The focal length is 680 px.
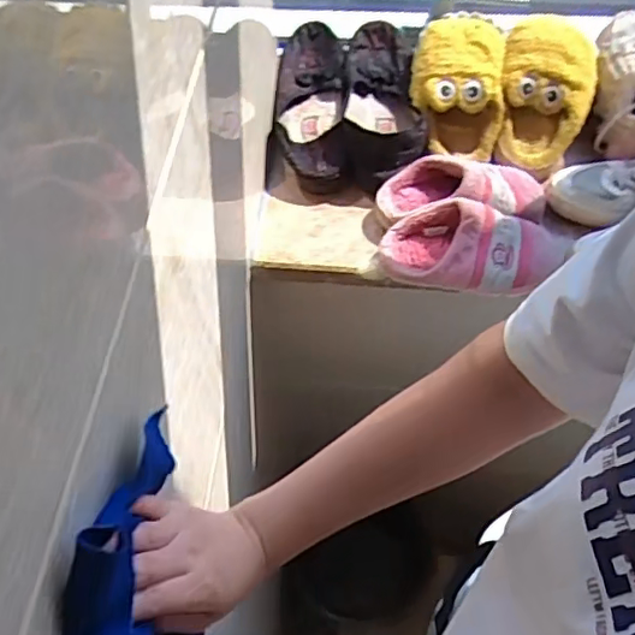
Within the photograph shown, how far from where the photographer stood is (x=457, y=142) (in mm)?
776

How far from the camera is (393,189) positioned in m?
0.749

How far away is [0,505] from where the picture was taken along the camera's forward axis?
0.901 ft

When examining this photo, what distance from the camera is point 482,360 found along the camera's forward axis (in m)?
0.452

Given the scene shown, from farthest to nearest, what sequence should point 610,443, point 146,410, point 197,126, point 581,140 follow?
1. point 581,140
2. point 197,126
3. point 146,410
4. point 610,443

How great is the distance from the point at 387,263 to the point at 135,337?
370 mm

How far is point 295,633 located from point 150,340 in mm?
975

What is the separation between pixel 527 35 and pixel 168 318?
55.7 cm

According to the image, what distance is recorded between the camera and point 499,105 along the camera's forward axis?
2.488 ft

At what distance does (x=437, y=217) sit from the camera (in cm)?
70.6

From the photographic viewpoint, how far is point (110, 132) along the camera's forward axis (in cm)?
89.1

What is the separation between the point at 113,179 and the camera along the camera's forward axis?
777 mm

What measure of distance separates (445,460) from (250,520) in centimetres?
14.4

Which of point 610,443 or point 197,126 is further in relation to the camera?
point 197,126

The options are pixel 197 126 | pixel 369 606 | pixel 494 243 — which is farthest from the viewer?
pixel 369 606

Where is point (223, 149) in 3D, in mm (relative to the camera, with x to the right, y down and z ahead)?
(-107, -190, 772)

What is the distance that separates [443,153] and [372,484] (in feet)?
1.400

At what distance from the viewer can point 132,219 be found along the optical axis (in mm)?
775

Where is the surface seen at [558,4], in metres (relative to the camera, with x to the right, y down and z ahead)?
(0.321, -0.417, 0.905)

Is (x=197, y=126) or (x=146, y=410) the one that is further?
(x=197, y=126)

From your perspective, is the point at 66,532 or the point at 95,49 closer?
the point at 66,532

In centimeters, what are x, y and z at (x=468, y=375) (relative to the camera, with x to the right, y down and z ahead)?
(10.1, 3.9, 45.8)

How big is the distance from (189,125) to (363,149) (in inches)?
11.88
